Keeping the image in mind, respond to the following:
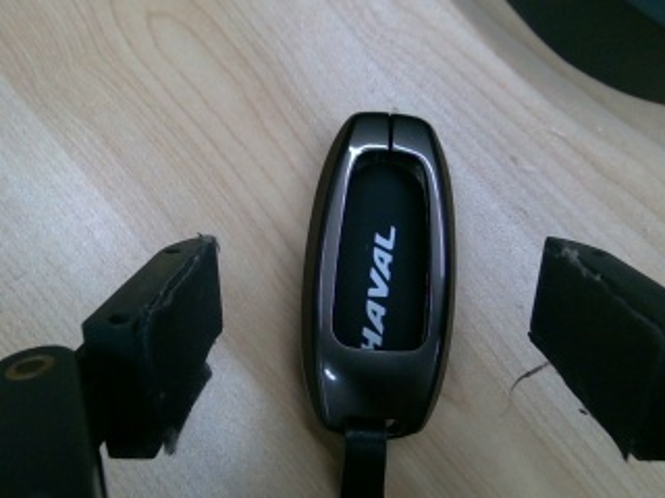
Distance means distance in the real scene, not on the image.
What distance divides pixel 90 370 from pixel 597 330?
0.269 feet

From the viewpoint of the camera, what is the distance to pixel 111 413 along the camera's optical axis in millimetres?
67

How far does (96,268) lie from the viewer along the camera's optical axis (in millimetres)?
133

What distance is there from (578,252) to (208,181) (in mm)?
101

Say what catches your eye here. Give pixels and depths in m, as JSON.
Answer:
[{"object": "dark car key fob", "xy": [379, 272], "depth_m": 0.124}]

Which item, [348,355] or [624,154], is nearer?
[348,355]

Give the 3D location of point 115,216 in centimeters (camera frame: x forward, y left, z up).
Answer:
(13.4, 6.4, 1.0)

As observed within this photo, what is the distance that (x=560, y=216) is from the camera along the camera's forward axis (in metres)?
0.141

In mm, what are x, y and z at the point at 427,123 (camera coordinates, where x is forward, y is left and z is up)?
(130, -27, 36)

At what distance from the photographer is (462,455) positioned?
0.132 meters

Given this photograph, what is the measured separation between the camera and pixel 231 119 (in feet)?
0.455

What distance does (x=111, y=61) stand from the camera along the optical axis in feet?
0.456

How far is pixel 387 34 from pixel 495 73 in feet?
0.121

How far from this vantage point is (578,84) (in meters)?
0.145

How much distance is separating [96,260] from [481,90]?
5.08 inches

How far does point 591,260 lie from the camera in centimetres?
8.3
